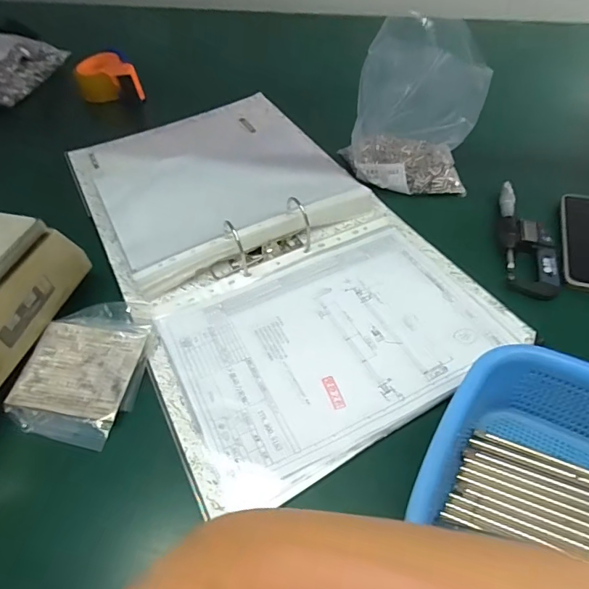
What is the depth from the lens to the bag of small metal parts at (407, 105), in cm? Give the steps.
Edge pixels: (438, 18), (398, 193)
Actual size across the view ≈ 23.1 cm
Size in pixels = √((438 - 398)² + (193 - 18)²) = 180 px
Focal length ≈ 450 px
Distance from the camera = focal length × actual size / size in pixels = 450 × 23.1 / 180 = 57.8 cm
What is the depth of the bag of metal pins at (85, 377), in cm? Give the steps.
Edge pixels: (123, 302), (45, 437)
Actual size across the view ≈ 15.6 cm
Size in pixels = √((123 - 45)² + (437 - 302)²) = 156 px
Distance from the camera = focal length × actual size / size in pixels = 450 × 15.6 / 156 = 45.0 cm
